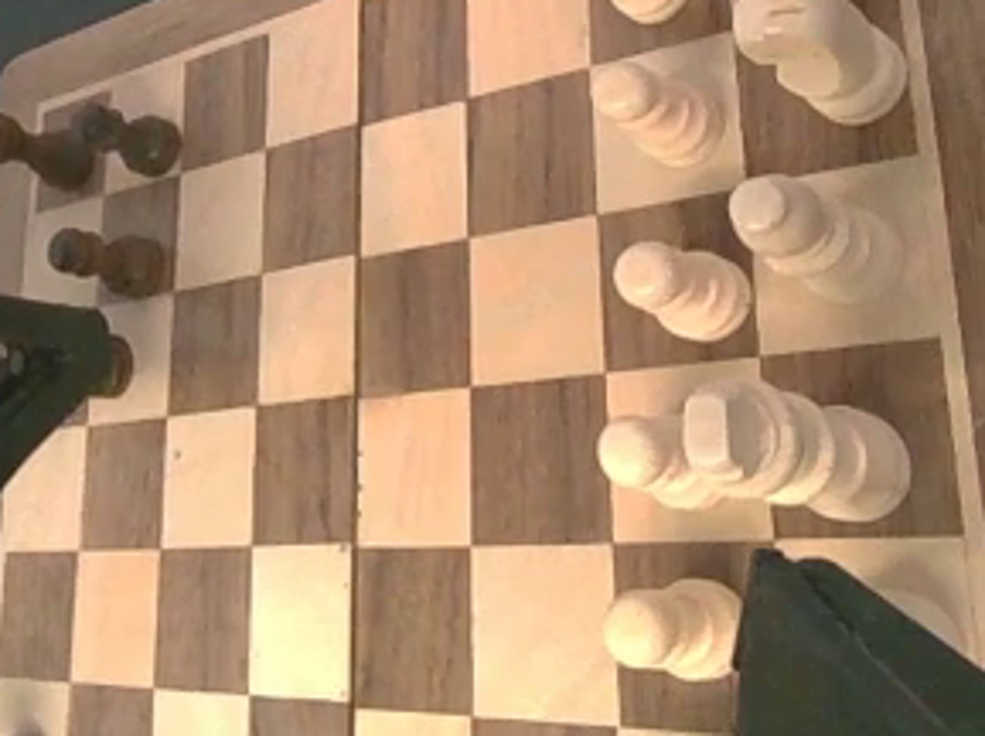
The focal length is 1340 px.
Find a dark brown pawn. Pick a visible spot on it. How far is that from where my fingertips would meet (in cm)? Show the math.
Where the fingertips would meet: pixel (355, 635), depth ≈ 9.6 cm
Dark brown pawn: pixel (131, 267), depth ≈ 33.1 cm
Forward = object depth − fingertip depth = 33.1 − 9.6 = 23.5 cm
Right of the fingertips ≈ -4.9 cm
Down from the fingertips ≈ -0.9 cm
Total distance = √(forward² + right² + down²) = √(23.5² + (-4.9)² + (-0.9)²) = 24.0 cm
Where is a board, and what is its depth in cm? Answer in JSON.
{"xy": [298, 591], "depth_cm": 28.0}
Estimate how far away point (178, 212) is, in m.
0.335
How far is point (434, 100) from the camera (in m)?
0.289
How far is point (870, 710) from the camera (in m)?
0.071
